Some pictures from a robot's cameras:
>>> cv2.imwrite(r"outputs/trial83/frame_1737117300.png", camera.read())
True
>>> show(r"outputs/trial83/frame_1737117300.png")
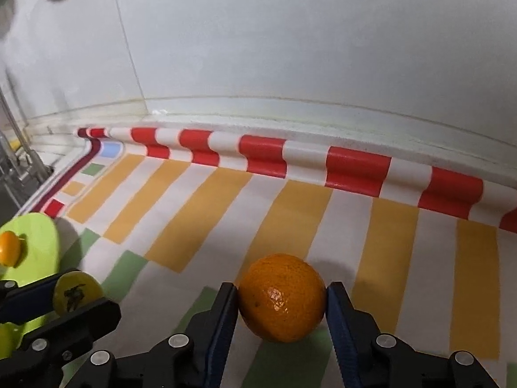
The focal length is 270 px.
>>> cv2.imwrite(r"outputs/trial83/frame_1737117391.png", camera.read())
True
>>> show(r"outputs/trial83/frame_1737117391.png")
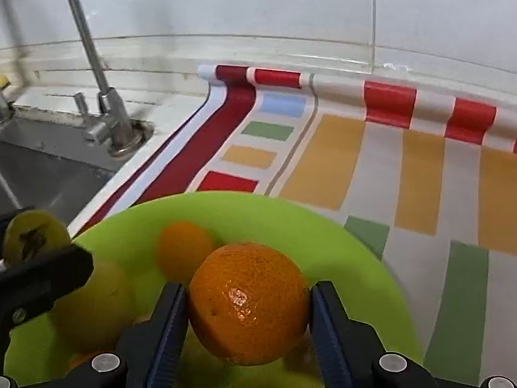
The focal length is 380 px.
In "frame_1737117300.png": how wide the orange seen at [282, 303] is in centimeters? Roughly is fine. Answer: Maybe 4 cm.
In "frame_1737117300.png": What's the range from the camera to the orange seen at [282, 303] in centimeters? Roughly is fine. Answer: That's 10 cm.
